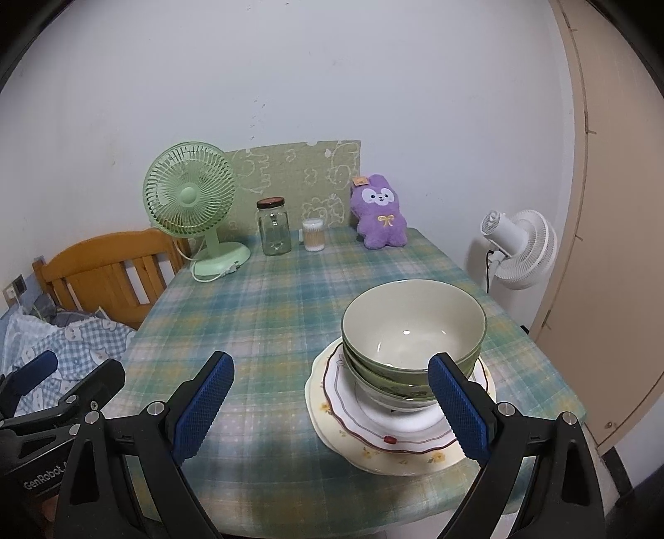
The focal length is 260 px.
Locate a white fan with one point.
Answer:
(521, 249)

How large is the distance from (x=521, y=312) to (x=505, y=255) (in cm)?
66.8

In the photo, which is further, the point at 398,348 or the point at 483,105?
the point at 483,105

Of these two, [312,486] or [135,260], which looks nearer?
[312,486]

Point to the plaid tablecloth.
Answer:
(274, 315)

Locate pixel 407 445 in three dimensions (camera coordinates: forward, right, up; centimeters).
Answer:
(18.3, 6.7, -14.0)

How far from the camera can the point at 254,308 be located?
1.481 feet

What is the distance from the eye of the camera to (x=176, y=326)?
411 mm

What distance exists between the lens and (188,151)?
404 mm

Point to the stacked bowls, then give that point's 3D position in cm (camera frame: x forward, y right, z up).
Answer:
(413,332), at (24.9, 8.5, -4.9)

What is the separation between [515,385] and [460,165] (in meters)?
0.714

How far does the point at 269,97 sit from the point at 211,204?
0.362 m

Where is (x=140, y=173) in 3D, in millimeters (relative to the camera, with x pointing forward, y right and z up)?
(578, -591, 344)

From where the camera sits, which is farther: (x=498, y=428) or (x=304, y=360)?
(x=304, y=360)

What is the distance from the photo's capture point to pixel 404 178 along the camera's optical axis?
715 millimetres

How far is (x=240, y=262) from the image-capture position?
0.610 metres

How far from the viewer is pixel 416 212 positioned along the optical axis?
2.542 feet

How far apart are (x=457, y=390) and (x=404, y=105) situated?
78.1cm

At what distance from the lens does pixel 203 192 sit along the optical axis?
448mm

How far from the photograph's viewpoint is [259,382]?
0.310 meters
